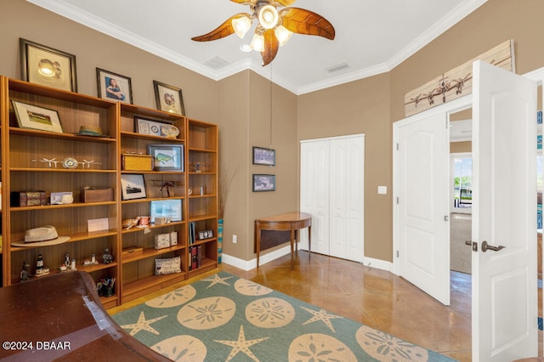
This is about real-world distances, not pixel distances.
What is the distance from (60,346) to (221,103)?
3.53 metres

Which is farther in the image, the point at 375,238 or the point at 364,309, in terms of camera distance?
the point at 375,238

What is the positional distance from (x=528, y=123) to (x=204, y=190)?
3508mm

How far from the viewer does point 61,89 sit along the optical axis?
214cm

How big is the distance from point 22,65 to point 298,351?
343cm

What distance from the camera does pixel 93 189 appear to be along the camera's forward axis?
2.36 meters

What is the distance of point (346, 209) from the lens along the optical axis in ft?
12.8

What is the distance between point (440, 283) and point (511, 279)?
114 centimetres

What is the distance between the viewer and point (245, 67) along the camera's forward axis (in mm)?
3463

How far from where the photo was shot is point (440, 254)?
2.60 metres

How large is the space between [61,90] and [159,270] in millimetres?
2194

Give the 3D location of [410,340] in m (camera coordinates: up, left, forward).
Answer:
(-1.35, -1.18, 1.99)

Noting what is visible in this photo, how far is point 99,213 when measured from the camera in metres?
2.55

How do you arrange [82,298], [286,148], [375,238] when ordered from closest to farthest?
1. [82,298]
2. [375,238]
3. [286,148]

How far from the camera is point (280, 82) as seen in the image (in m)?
4.03

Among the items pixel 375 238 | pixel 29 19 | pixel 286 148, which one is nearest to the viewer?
pixel 29 19

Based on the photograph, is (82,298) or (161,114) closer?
(82,298)

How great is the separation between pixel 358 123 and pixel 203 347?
11.5ft

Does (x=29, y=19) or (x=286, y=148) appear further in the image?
(x=286, y=148)

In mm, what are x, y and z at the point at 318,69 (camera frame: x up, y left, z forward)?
(1734, -719, 3631)

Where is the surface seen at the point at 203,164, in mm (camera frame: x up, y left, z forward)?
(252, 1040, 3559)

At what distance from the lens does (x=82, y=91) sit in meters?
2.47

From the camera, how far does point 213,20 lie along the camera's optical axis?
2541mm
